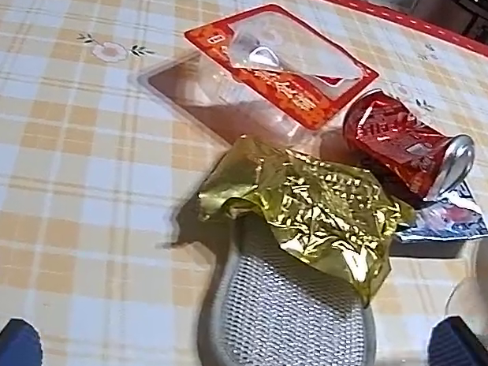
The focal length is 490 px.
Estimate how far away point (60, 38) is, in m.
0.390
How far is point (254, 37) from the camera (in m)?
0.392
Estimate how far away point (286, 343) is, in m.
0.246
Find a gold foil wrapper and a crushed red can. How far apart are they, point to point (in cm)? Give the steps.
Gold foil wrapper: pixel (330, 215), depth ≈ 28.1 cm
Crushed red can: pixel (378, 126), depth ≈ 37.1 cm
Difference across the image ≈ 8.7 cm
Depth difference = 37.1 - 28.1 = 9.0 cm
Distance = √(difference across the image² + depth difference²) = √(8.7² + 9.0²) = 12.5 cm
